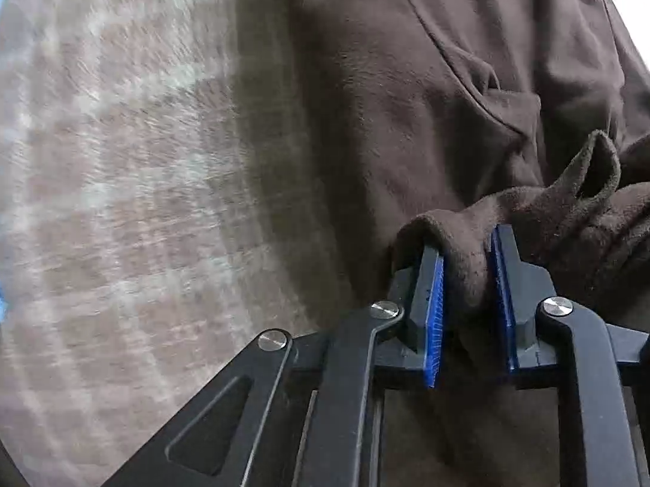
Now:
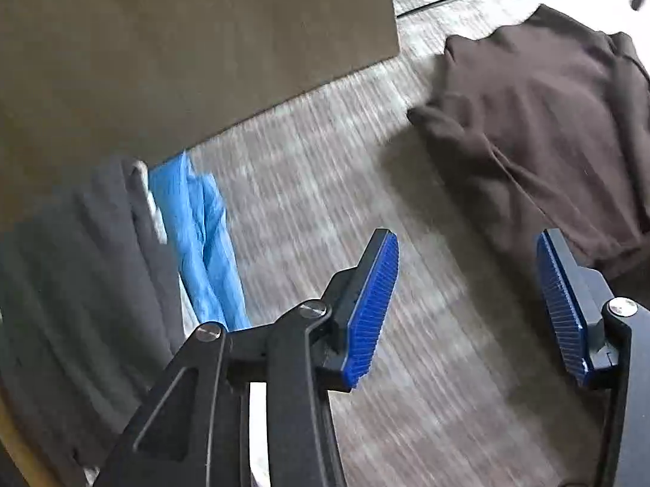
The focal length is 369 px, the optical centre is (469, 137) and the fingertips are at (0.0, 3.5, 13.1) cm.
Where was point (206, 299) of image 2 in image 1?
out of view
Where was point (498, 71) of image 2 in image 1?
out of view
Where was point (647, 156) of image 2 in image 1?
[566, 6]
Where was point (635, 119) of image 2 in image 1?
out of view
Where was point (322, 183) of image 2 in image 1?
out of view
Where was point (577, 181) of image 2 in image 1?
out of view
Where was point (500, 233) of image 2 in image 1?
out of view
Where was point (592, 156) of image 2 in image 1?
out of view
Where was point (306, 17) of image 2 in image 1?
out of view
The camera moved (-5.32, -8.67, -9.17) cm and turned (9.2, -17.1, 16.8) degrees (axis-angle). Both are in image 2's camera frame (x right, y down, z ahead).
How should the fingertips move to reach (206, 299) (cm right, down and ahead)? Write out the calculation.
Match in image 1: out of view, so can't triangulate
Depth ≈ 19.1 cm
Right of the camera ≈ -18.5 cm
Down from the camera ≈ 11.4 cm
Offset = (right, down, depth) − fingertips = (-18.5, 11.4, 19.1) − (0.0, 3.5, 13.1) = (-18.5, 7.9, 6.0) cm
If I closed now, would that point be between the fingertips? no
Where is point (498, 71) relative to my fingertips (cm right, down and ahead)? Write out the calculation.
Match in image 1: out of view, so can't triangulate
Depth ≈ 32.5 cm
Right of the camera = (x − centre x) × depth ÷ focal length = (498 − 469) × 32.5 ÷ 369 = 2.6 cm
Down from the camera = (y − centre y) × depth ÷ focal length = (71 − 137) × 32.5 ÷ 369 = -5.8 cm
Offset = (right, down, depth) − fingertips = (2.6, -5.8, 32.5) − (0.0, 3.5, 13.1) = (2.6, -9.3, 19.4) cm
If I closed now, would that point be between the fingertips? no
